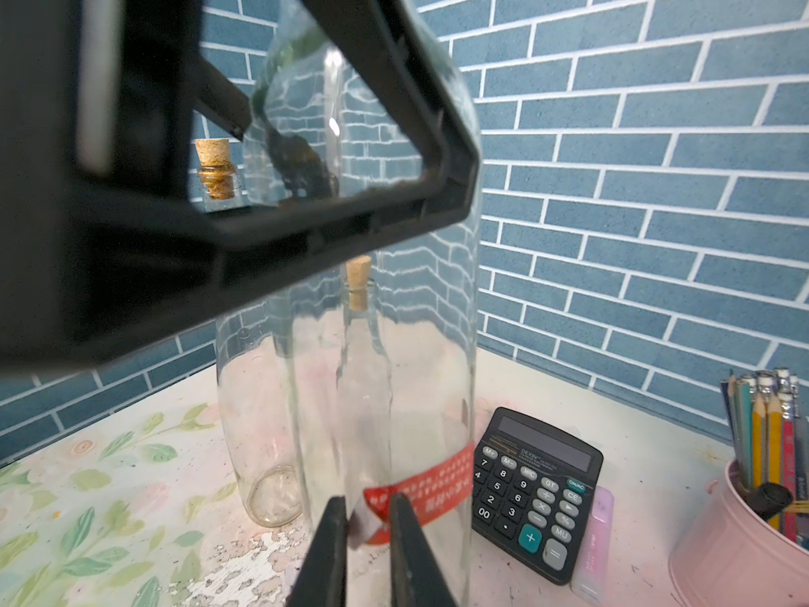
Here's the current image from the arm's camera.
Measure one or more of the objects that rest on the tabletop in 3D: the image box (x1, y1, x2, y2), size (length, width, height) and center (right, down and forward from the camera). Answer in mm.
- black calculator: [472, 407, 603, 585], [146, 116, 38], [134, 188, 393] mm

